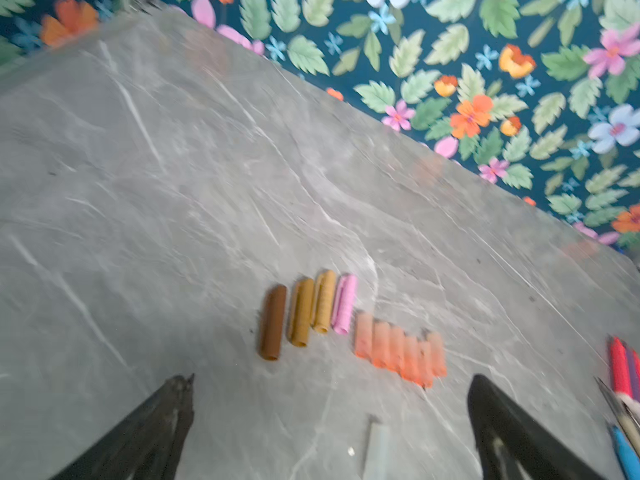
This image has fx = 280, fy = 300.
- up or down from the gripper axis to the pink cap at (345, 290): down
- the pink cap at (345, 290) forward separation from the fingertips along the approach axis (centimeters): 15.7
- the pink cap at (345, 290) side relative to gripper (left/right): right
